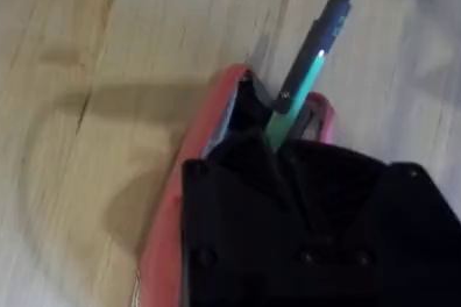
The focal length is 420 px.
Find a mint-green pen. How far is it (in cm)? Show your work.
Pixel: (307, 68)
Opposite edges: (297, 55), (322, 68)
Size in pixels = √((322 - 297)² + (68 - 55)²) = 28 px
Actual size ≈ 1.3 cm
Distance = focal length · actual size / size in pixels = 420 · 1.3 / 28 = 19.5 cm
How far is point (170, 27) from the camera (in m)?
0.34
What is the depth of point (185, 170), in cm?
16.1
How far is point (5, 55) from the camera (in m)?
0.34
